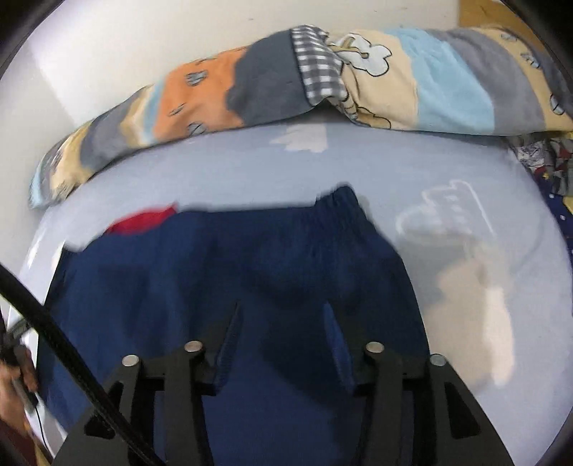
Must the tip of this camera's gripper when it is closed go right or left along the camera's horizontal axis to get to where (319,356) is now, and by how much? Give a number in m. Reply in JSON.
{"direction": "right", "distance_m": 0.023}

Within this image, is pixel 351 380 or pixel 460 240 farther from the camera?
pixel 460 240

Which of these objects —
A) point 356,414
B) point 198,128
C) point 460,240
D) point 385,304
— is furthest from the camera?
point 198,128

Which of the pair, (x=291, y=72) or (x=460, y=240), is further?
(x=291, y=72)

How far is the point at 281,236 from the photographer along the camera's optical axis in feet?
0.611

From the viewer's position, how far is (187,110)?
0.317m

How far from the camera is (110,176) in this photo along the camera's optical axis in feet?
1.384

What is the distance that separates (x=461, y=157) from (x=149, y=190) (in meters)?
0.499

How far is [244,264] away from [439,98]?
35.6 cm

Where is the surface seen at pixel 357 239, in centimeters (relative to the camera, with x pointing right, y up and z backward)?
(6.2, 0.5, -17.1)

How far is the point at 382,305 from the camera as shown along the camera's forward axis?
13.7 cm

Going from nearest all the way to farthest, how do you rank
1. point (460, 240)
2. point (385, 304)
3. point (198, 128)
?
point (385, 304)
point (460, 240)
point (198, 128)

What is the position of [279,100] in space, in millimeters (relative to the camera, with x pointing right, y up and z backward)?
(-4, 219, -277)

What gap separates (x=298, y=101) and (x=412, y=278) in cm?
27.9

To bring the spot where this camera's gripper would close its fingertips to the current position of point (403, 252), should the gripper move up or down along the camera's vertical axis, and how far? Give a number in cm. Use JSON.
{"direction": "up", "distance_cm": 3.1}

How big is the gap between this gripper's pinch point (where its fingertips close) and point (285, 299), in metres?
0.026

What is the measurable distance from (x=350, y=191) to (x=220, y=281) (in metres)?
0.143

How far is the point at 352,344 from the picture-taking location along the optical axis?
0.247 ft

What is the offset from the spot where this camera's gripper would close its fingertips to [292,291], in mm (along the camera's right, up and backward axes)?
(7, 3, -28)

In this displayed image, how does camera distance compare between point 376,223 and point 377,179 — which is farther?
point 377,179

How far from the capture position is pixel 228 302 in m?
0.159

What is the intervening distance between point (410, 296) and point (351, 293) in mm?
45

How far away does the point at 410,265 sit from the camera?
0.166 meters

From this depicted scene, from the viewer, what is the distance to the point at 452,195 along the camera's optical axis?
0.191m

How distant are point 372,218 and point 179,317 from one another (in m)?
0.194

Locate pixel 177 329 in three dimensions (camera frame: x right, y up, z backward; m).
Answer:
(-0.081, -0.065, -0.148)

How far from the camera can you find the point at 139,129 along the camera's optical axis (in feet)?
1.122
